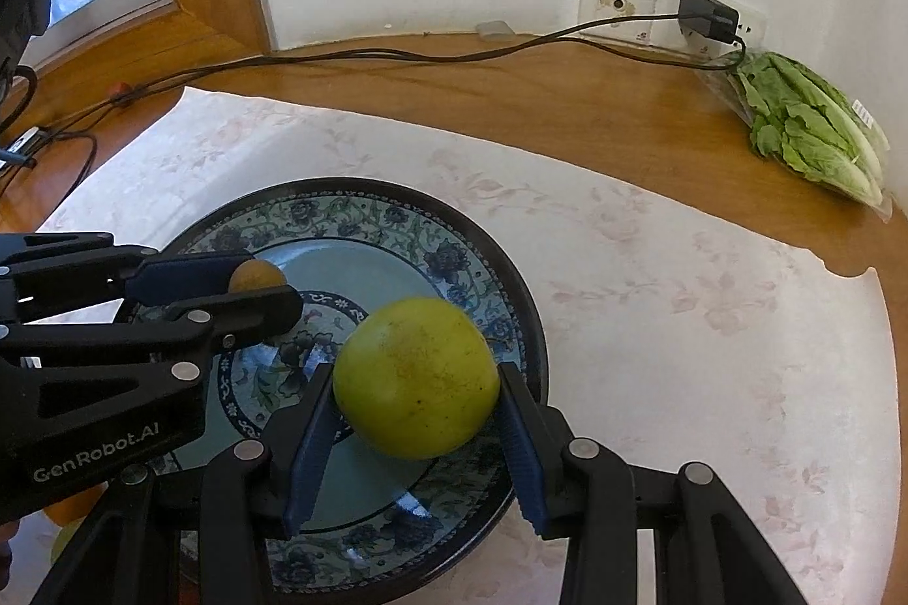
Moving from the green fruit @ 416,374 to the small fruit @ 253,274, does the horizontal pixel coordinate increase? no
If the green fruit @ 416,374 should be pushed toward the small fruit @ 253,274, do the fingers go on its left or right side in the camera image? right
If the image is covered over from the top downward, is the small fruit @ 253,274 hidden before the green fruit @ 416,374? yes
